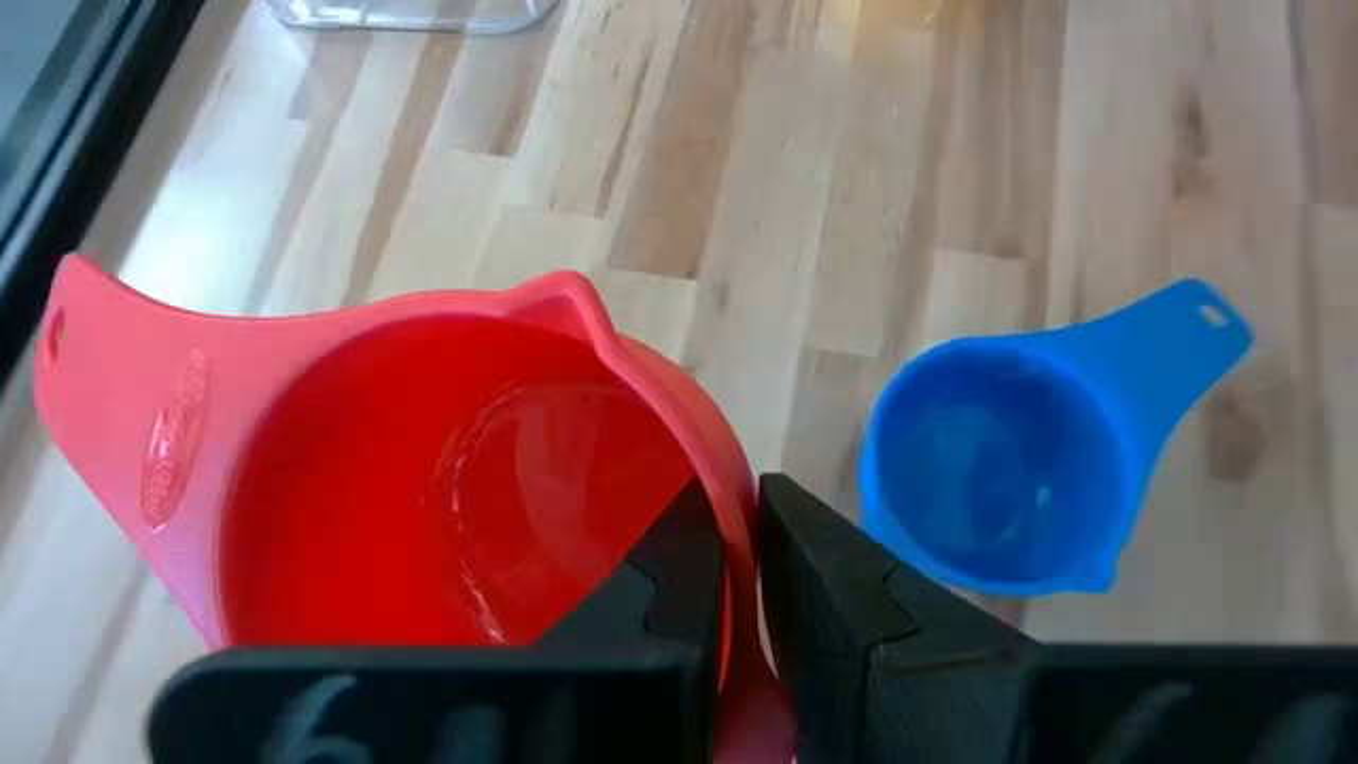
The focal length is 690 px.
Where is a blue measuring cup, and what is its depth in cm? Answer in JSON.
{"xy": [1021, 423], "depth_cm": 23.1}
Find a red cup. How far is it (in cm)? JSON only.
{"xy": [385, 470], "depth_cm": 11.9}
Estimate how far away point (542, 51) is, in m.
0.314
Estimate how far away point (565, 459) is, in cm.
12.7
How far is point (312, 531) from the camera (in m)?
0.112
